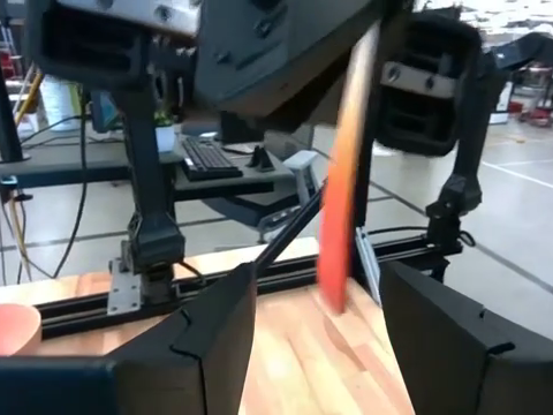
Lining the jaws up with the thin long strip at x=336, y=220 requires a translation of 0.1 inches right and 0.8 inches up.
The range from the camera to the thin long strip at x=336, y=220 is 3.8 inches.
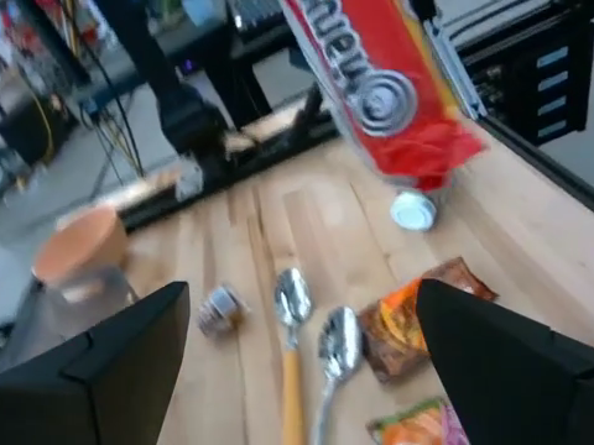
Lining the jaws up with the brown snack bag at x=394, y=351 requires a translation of 3.9 inches right and 6.5 inches down.
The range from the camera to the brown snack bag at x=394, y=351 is 13.6 inches.
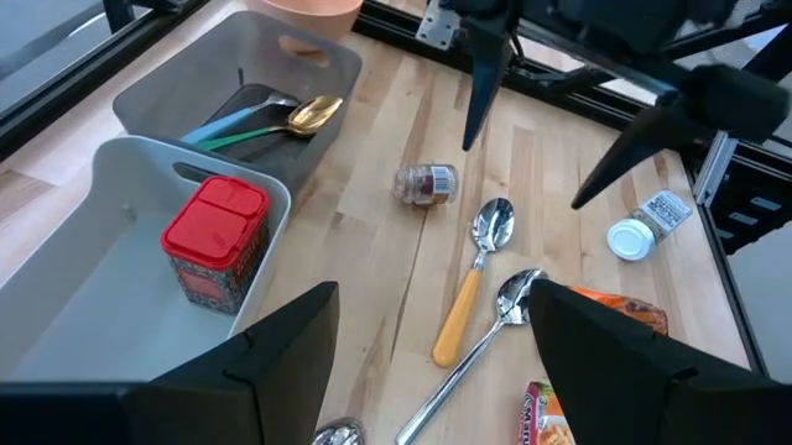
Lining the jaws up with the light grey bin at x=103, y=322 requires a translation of 8.6 inches left and 4.1 inches down.
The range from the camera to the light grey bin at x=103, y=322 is 11.0 inches.
